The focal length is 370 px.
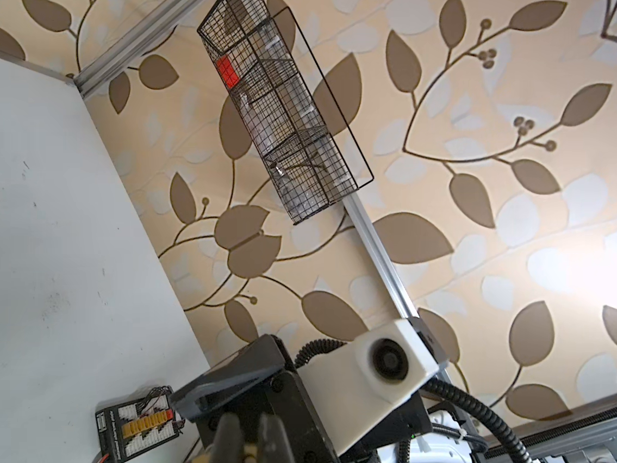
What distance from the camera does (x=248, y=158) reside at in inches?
30.16

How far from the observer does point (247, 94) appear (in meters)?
0.618

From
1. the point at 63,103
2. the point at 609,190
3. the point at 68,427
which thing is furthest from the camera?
the point at 609,190

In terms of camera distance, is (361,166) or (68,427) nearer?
(68,427)

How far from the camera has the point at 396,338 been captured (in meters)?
0.201

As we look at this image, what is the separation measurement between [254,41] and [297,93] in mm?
130

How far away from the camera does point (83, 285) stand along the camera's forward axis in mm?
512

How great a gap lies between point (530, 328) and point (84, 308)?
76.8 cm

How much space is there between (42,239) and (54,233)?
0.025m

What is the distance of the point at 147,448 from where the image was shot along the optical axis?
482 millimetres

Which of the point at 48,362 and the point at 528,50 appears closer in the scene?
the point at 48,362

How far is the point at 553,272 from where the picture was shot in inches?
28.26

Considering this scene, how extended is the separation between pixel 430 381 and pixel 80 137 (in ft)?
2.388

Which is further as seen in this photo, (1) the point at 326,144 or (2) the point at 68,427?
(1) the point at 326,144

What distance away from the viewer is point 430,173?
2.374 feet

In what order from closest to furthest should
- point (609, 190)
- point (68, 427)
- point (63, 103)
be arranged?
point (68, 427)
point (63, 103)
point (609, 190)

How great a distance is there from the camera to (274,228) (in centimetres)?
77.3

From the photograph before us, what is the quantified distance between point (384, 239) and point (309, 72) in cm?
33.9

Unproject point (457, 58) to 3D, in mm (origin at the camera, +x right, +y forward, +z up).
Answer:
(260, 702, 290)

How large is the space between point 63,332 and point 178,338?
254 mm

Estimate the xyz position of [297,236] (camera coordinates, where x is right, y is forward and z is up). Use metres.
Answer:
(-0.029, 0.768, -0.011)

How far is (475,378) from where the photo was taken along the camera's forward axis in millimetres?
748

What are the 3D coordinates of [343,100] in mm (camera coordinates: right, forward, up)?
(61, 728, 238)
